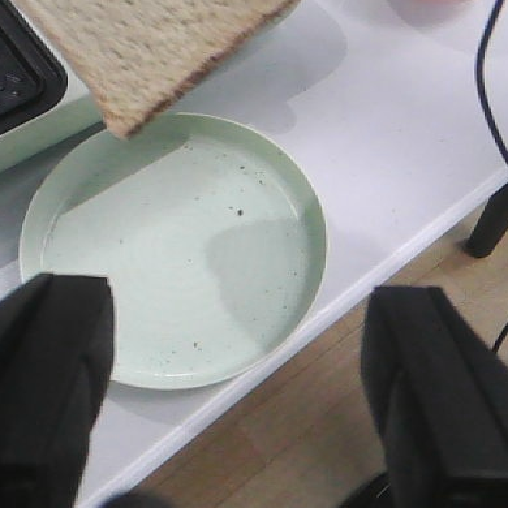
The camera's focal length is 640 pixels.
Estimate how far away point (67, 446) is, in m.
0.083
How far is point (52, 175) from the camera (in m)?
0.404
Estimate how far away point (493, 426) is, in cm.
7.7
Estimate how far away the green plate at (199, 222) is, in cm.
41.0
